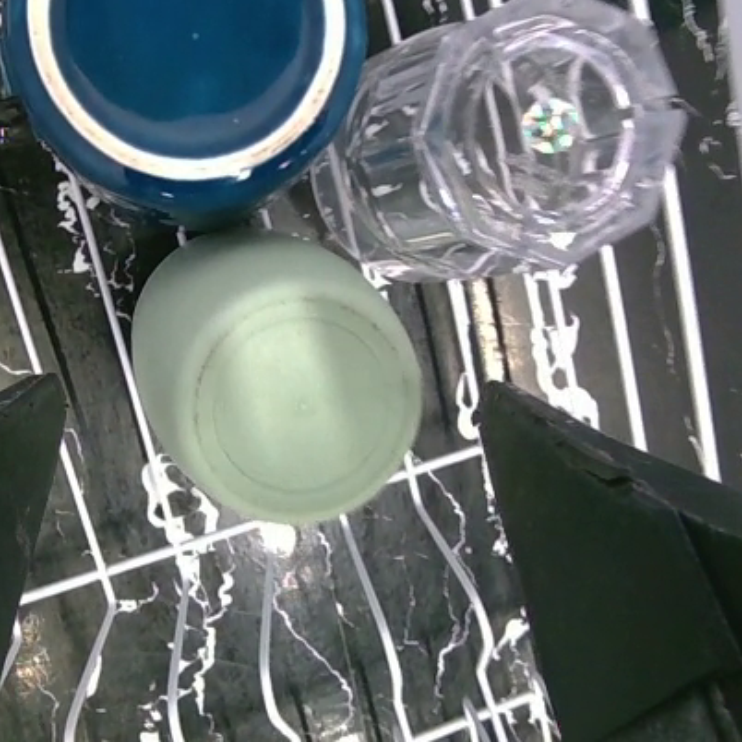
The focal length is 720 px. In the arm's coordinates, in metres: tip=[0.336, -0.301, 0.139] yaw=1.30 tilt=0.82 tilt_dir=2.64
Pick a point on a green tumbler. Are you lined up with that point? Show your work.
Green tumbler: pixel (277, 371)
Going straight down, the gripper lands at: (274, 399)
Error right in the picture ~ 0.000 m
Error up in the picture ~ 0.006 m
Picture right, in the arm's axes = (cos(yaw), sin(yaw)) = (cos(1.30), sin(1.30)) = (0.267, 0.964)
Picture up, in the arm's axes = (-sin(yaw), cos(yaw)) = (-0.964, 0.267)
Move = error right * picture right + error up * picture up = 0.000 * (0.267, 0.964) + 0.006 * (-0.964, 0.267) = (-0.006, 0.002) m
New position = tip + move = (0.336, -0.301) + (-0.006, 0.002) = (0.330, -0.299) m
Distance to move = sqrt((-0.006)**2 + 0.002**2) = 0.006 m
Lined up (within 0.02 m)? 0.006 < 0.02, so yes
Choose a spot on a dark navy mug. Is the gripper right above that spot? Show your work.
Dark navy mug: pixel (179, 50)
Going straight down, the gripper lands at: (274, 399)
Error right in the picture ~ -0.017 m
Error up in the picture ~ 0.076 m
Picture right, in the arm's axes = (cos(yaw), sin(yaw)) = (cos(1.30), sin(1.30)) = (0.267, 0.964)
Picture up, in the arm's axes = (-sin(yaw), cos(yaw)) = (-0.964, 0.267)
Move = error right * picture right + error up * picture up = -0.017 * (0.267, 0.964) + 0.076 * (-0.964, 0.267) = (-0.078, 0.004) m
New position = tip + move = (0.336, -0.301) + (-0.078, 0.004) = (0.258, -0.297) m
Distance to move = sqrt((-0.078)**2 + 0.004**2) = 0.078 m
Lined up (within 0.02 m)? 0.078 >= 0.02, so no
